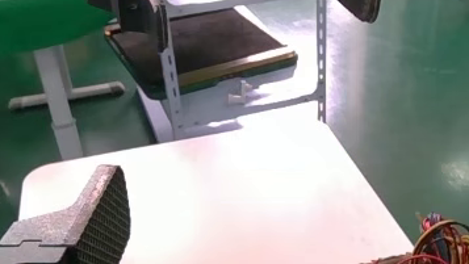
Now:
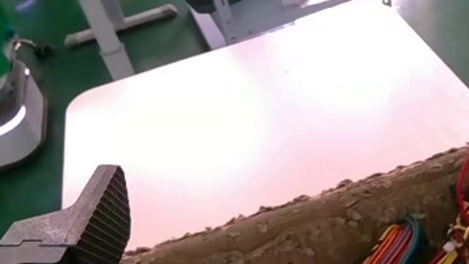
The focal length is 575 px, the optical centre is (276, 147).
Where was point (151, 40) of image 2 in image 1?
[97, 113]
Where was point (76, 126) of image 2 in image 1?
[32, 198]
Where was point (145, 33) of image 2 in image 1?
[91, 106]
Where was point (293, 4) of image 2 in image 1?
[238, 102]
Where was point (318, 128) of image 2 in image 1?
[255, 224]
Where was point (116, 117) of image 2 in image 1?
[71, 193]
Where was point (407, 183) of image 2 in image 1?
out of view
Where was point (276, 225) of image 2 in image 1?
out of view
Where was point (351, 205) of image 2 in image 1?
out of view
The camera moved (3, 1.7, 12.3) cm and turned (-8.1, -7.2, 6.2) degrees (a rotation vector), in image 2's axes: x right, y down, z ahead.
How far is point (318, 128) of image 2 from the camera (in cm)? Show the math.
In image 1: (255, 224)
Lens distortion: small
With the camera's turn undone = (255, 224) rotated by (8.1, 7.2, -6.2) degrees = (331, 140)
Shift in x = 331 - 318 = 13 px
Pixels from centre = 331 - 276 = 55 px
Depth = (focal length × move right - pixels from centre × move ahead) / shift = (575 × 3 - 55 × 12.3) / 13 = (1725 - 676.5) / 13 = 1048.5 / 13 = 80.7 cm
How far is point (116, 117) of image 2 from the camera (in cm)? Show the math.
In image 1: (71, 193)
Lens distortion: small
With the camera's turn undone = (71, 193) rotated by (8.1, 7.2, -6.2) degrees = (151, 129)
Shift in x = 151 - 116 = 35 px
Pixels from centre = 151 - 276 = -125 px
Depth = (focal length × move right - pixels from centre × move ahead) / shift = (575 × 3 - (-125) × 12.3) / 35 = (1725 - (-1537.5)) / 35 = 3262.5 / 35 = 93.2 cm
